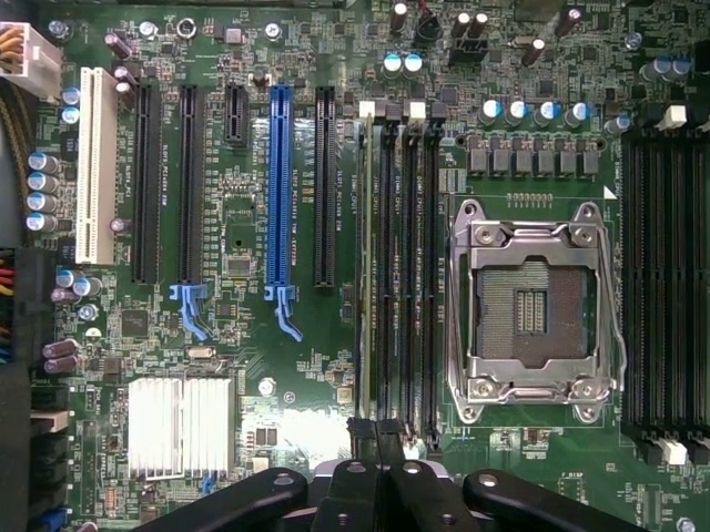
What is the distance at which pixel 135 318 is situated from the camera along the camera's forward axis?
20.3 centimetres

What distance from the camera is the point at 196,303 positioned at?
202mm

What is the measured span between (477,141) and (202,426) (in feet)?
0.596

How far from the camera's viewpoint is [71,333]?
0.202 m

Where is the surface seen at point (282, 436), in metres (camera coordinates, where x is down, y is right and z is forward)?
(0.077, -0.033, 0.202)

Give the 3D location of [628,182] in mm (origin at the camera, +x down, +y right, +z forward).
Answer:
(-42, 131, 206)

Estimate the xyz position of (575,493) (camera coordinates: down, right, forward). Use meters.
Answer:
(0.105, 0.104, 0.204)

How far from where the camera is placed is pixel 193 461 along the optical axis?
19.2 cm

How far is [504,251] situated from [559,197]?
0.130 ft

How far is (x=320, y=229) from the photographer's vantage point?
20.3cm

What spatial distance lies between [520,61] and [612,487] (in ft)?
0.681

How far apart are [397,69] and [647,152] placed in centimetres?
12.5

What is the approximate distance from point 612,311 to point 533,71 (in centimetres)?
12.0

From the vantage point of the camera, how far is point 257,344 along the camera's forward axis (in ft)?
0.666

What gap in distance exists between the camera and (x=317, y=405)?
20.3 centimetres

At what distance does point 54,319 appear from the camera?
0.661 ft

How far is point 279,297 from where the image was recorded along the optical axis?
19.5 cm

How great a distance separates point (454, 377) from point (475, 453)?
3.8 cm
